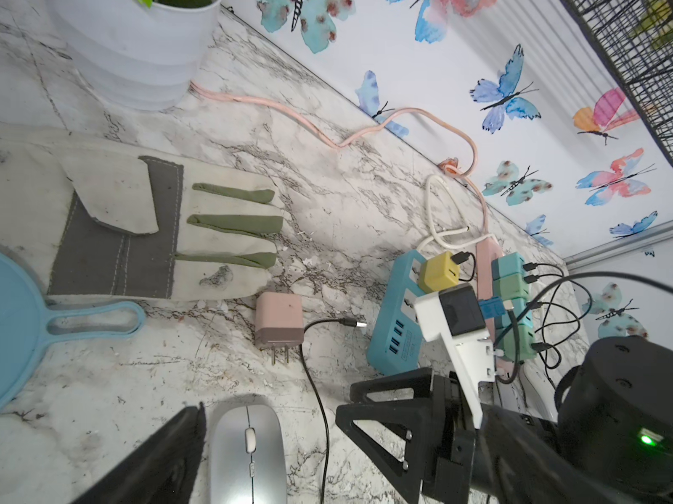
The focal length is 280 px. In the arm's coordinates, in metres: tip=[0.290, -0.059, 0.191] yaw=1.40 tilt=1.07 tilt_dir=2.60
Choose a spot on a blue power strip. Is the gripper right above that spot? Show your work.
Blue power strip: pixel (393, 349)
Where the gripper would land: (219, 416)
Error right in the picture ~ 0.171 m
Error up in the picture ~ 0.062 m
Picture right, in the arm's axes = (cos(yaw), sin(yaw)) = (cos(1.40), sin(1.40)) = (0.170, 0.985)
Picture up, in the arm's axes = (-sin(yaw), cos(yaw)) = (-0.985, 0.170)
Move = error right * picture right + error up * picture up = 0.171 * (0.170, 0.985) + 0.062 * (-0.985, 0.170) = (-0.032, 0.179) m
Target = tip + move = (0.290, -0.059) + (-0.032, 0.179) = (0.258, 0.120) m
Distance to move = sqrt((-0.032)**2 + 0.179**2) = 0.182 m
Lined up (within 0.02 m)? 0.182 >= 0.02, so no
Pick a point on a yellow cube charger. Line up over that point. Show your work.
Yellow cube charger: pixel (438, 277)
Where the gripper would land: (219, 416)
Error right in the picture ~ 0.218 m
Error up in the picture ~ 0.140 m
Picture right, in the arm's axes = (cos(yaw), sin(yaw)) = (cos(1.40), sin(1.40)) = (0.170, 0.985)
Picture up, in the arm's axes = (-sin(yaw), cos(yaw)) = (-0.985, 0.170)
Move = error right * picture right + error up * picture up = 0.218 * (0.170, 0.985) + 0.140 * (-0.985, 0.170) = (-0.101, 0.239) m
Target = tip + move = (0.290, -0.059) + (-0.101, 0.239) = (0.189, 0.180) m
Distance to move = sqrt((-0.101)**2 + 0.239**2) = 0.259 m
Lined up already (within 0.02 m)? 0.259 >= 0.02, so no
